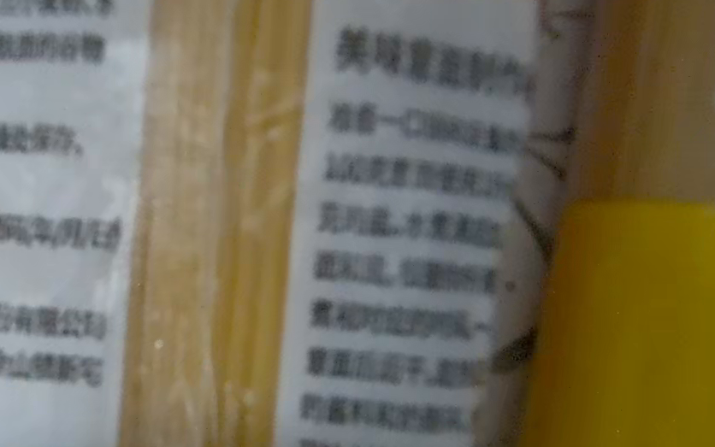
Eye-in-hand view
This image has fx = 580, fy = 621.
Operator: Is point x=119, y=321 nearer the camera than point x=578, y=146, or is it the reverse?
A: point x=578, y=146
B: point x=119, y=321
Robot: B
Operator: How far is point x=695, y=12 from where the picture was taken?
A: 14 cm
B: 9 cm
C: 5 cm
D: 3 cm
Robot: B
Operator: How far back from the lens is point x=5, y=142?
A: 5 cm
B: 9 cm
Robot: A
